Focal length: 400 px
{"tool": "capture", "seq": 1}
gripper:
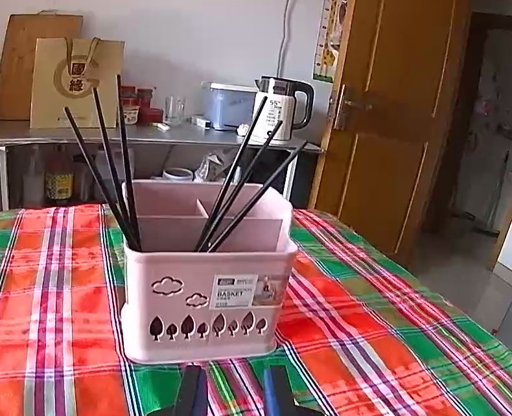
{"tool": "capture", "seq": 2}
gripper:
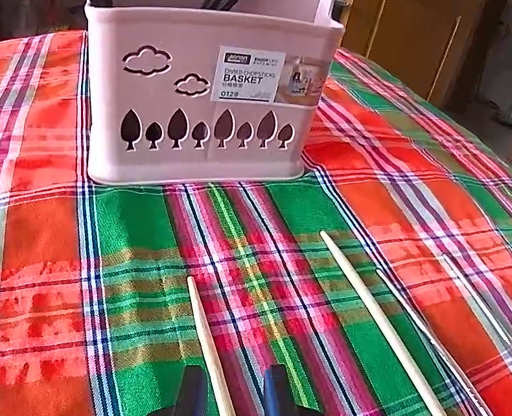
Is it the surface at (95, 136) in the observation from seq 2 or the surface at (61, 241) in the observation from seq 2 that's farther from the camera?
That's the surface at (95, 136) in the observation from seq 2.
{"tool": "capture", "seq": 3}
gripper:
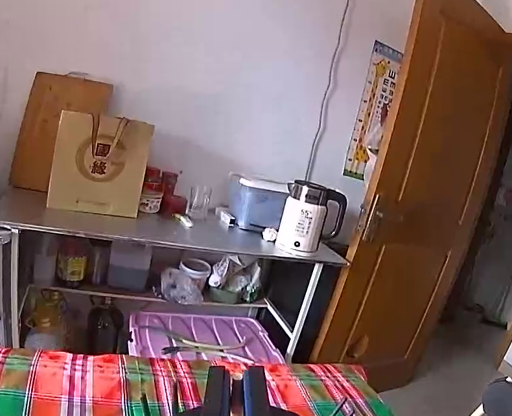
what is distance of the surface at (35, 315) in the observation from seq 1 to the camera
The depth is 34.6cm.
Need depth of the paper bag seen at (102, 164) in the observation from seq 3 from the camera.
120.3cm from the camera.
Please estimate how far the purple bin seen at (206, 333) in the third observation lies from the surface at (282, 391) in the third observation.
I get 86.9cm.
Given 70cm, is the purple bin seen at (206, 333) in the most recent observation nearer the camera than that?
no
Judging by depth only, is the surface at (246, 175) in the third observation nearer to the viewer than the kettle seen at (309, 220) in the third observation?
no
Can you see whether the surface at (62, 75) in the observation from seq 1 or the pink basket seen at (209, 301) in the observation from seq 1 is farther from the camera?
The surface at (62, 75) in the observation from seq 1 is farther.
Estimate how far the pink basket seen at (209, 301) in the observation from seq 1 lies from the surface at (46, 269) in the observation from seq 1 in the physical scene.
Roughly 24.3cm in a straight line.
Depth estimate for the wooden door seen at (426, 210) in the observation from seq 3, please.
The wooden door seen at (426, 210) in the observation from seq 3 sits about 155.8cm away.
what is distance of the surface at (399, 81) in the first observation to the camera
The surface at (399, 81) in the first observation sits about 158.5cm away.
